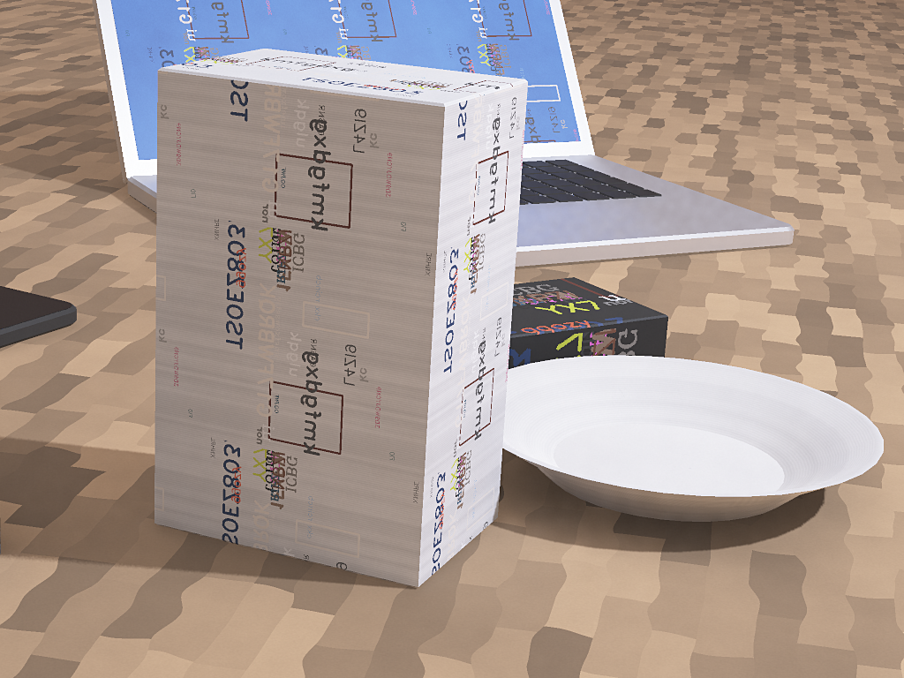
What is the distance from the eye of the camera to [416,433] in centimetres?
51.0

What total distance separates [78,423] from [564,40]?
0.630 meters

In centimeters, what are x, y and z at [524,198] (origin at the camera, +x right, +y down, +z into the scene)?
(4.3, -8.3, 101.8)

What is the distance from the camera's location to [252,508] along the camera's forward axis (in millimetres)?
541

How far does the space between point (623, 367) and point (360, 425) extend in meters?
0.197

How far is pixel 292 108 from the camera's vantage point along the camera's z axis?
1.642 ft

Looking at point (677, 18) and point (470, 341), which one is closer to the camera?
point (470, 341)

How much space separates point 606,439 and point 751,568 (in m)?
0.110

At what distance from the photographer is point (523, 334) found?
0.695 m

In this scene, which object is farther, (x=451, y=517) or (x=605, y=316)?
(x=605, y=316)

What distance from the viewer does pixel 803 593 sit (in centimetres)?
53.7

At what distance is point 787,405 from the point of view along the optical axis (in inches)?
26.12

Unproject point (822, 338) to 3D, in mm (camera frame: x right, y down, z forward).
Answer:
(175, 0, 813)

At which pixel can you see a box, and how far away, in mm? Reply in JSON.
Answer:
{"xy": [334, 305], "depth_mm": 511}

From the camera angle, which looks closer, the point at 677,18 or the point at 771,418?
the point at 771,418

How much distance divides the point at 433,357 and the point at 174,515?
111 millimetres

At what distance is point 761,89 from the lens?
160.6 centimetres

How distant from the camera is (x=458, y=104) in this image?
1.606 feet
